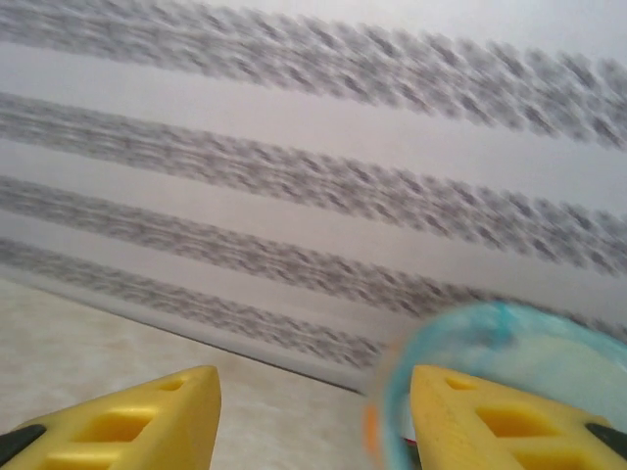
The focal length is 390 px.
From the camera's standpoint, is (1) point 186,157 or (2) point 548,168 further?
(1) point 186,157

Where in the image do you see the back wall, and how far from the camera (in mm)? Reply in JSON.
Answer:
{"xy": [294, 176], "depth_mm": 468}

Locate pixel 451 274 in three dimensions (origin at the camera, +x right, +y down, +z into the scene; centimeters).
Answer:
(17.1, 4.4, 47.9)

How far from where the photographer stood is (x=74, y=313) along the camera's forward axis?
0.688 meters

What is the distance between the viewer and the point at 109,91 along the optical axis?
1.560 ft

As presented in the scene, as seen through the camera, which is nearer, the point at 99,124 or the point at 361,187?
the point at 361,187

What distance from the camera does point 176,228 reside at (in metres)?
0.562

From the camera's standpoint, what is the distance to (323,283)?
541 millimetres

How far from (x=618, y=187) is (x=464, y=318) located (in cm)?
20.6

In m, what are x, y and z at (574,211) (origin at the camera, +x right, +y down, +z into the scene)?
(0.272, -0.029, 0.399)

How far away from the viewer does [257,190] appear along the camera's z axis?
492 mm

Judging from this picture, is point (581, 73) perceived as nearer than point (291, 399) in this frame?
Yes

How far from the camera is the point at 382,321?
54.7cm

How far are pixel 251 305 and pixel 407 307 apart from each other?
9.37 inches

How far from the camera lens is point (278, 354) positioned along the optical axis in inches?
25.21

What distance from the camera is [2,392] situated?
21.83 inches

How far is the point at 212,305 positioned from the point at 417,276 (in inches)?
13.07

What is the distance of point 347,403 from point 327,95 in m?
0.449
